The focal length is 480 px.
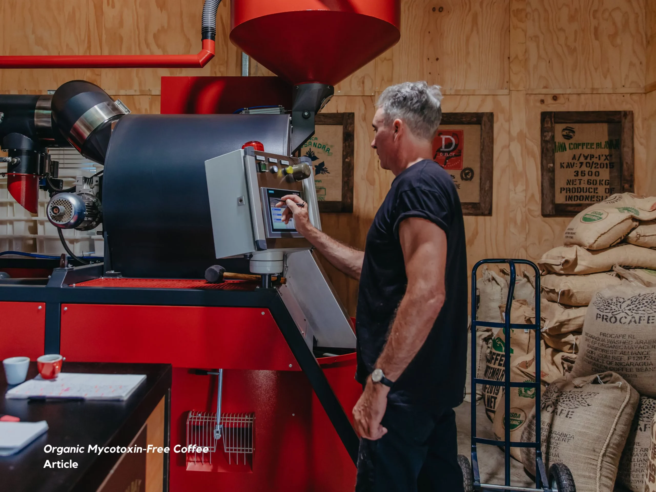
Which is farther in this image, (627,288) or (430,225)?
(627,288)

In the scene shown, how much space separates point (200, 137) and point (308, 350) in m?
0.93

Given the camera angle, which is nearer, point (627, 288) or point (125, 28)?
point (627, 288)

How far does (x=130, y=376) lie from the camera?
1.14 metres

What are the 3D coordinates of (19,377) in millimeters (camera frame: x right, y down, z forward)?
(-692, 294, 1084)

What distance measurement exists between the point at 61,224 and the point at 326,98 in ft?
3.90

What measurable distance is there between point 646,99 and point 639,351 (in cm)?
189

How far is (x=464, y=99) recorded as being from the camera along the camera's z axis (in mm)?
3213

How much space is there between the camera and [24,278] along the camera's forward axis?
2039 millimetres

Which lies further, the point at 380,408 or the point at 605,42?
the point at 605,42

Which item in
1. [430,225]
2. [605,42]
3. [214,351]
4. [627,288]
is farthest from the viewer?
[605,42]

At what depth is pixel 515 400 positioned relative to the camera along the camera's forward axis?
8.02 ft

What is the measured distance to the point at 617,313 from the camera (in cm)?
212

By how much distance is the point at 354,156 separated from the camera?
3244mm

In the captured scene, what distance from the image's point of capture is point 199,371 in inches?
70.0

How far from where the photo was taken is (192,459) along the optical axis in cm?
179

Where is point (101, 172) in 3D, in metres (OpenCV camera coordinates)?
(-0.97, -0.31, 2.07)

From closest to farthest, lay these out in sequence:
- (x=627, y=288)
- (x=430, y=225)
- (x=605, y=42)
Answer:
(x=430, y=225) → (x=627, y=288) → (x=605, y=42)

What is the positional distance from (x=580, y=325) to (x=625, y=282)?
308mm

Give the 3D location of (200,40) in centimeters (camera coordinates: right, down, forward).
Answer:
(-87, -140, 329)

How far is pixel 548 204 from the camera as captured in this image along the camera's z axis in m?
3.17

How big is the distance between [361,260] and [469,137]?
1.89m

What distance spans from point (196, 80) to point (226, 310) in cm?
134
